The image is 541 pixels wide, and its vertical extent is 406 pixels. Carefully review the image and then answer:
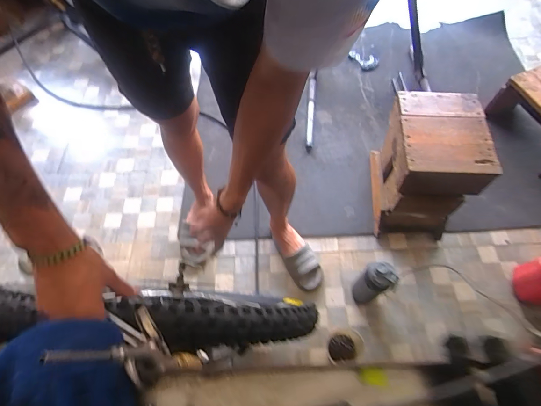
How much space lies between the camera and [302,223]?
4.164 feet

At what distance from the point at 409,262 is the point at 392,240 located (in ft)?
0.347

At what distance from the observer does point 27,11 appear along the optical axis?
1.871 metres

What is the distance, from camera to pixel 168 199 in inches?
52.98

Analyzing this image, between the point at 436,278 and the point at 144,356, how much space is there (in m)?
1.156

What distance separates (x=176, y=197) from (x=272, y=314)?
3.055 ft

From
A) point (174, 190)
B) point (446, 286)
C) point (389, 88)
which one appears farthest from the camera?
point (389, 88)

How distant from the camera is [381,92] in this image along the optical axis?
60.53 inches

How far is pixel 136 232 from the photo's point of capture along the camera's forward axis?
1.286 meters

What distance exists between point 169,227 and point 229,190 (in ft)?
2.577

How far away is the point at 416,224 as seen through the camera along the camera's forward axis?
107.5 centimetres

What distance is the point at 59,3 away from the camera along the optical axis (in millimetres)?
1538

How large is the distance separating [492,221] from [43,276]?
1.408 m

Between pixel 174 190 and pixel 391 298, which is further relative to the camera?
pixel 174 190

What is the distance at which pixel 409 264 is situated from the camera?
3.750ft

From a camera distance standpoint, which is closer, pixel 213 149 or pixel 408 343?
pixel 408 343

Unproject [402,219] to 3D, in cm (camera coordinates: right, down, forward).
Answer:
(48.0, 5.9, 109.8)

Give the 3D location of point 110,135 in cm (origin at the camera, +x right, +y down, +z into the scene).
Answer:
(-77.7, -32.8, 154.4)

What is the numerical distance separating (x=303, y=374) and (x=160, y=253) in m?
1.109

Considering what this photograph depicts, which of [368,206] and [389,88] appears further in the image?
[389,88]

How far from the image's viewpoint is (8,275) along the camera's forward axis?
3.927 ft

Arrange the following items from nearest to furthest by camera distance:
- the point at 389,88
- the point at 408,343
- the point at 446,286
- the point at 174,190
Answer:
the point at 408,343 < the point at 446,286 < the point at 174,190 < the point at 389,88

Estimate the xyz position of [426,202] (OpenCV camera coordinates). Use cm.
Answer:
(54.2, -0.2, 104.4)
